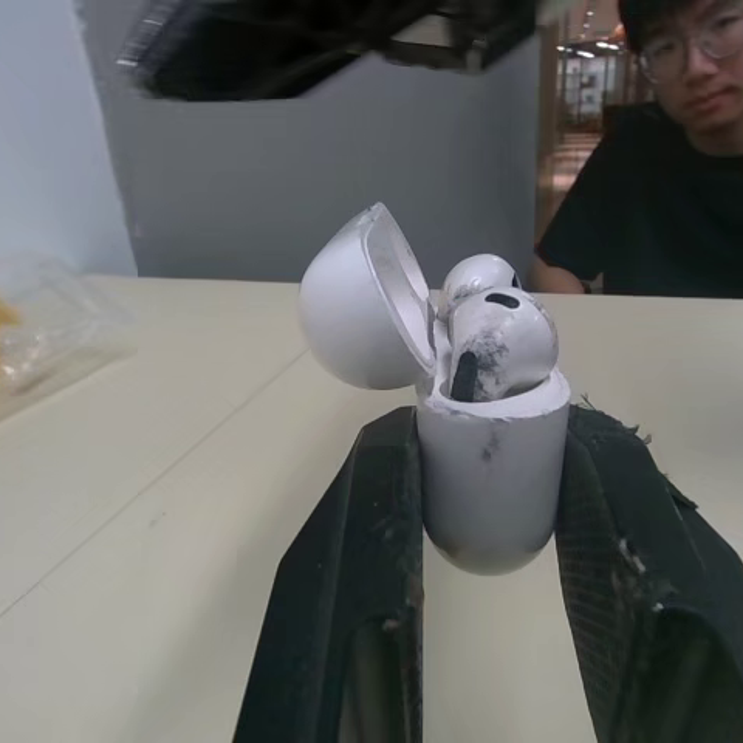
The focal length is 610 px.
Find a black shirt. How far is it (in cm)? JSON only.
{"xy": [663, 217], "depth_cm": 86.6}
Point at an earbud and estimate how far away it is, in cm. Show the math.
Position in the image: (505, 339)
Edges: (453, 345), (558, 343)
Size in the image = sqrt((558 - 453)^2 + (345 - 343)^2) = 105 px
Actual size ≈ 1.4 cm
Distance from the camera = focal length * actual size / size in the image = 610 * 1.4 / 105 = 8.1 cm
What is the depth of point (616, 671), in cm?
6.5
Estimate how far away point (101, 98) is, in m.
0.729
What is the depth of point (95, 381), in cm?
44.5
